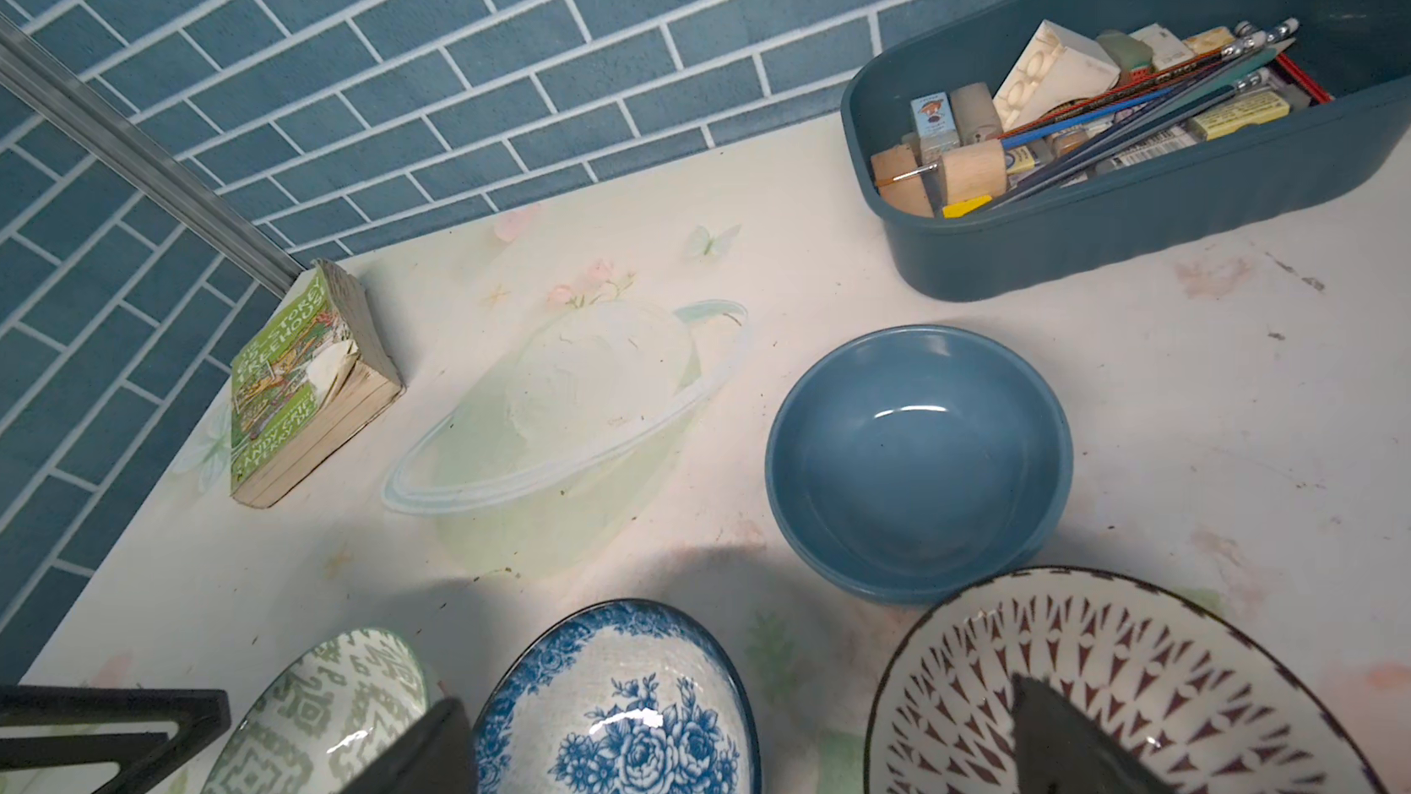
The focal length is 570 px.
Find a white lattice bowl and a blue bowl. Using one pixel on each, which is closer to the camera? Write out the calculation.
White lattice bowl: at (1147, 661), depth ≈ 17.0 cm
Blue bowl: at (921, 432), depth ≈ 27.0 cm
Comparison: 17.0 < 27.0
Closer to the camera: white lattice bowl
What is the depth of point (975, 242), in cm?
27.0
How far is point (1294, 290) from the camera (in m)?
0.250
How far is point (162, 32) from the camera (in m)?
0.517
